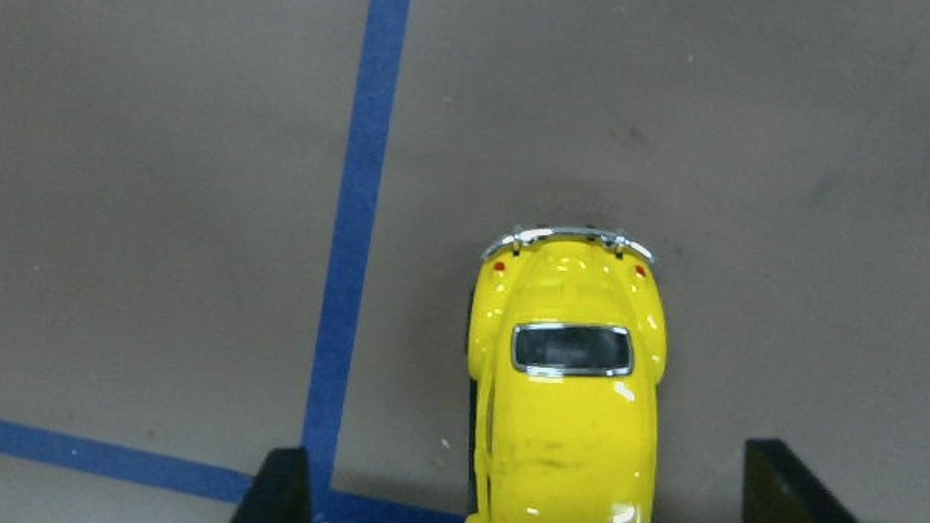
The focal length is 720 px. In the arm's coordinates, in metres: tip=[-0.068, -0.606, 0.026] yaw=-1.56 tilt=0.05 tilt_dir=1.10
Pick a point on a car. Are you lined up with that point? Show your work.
Car: at (566, 340)
Where the gripper would land: (521, 459)
Offset right in the picture ≈ 0.010 m
Offset up in the picture ≈ 0.028 m
Picture right, in the arm's axes = (cos(yaw), sin(yaw)) = (cos(-1.56), sin(-1.56)) = (0.011, -1.000)
Picture up, in the arm's axes = (-sin(yaw), cos(yaw)) = (1.000, 0.011)
Move = offset right × picture right + offset up × picture up = 0.010 × (0.011, -1.000) + 0.028 × (1.000, 0.011) = (0.028, -0.010) m
Goal = tip + move = (-0.068, -0.606) + (0.028, -0.010) = (-0.040, -0.616) m
Distance to move = √(0.028² + (-0.010)²) = 0.030 m
Lined up (within 0.02 m)? 0.030 ≥ 0.02, so no
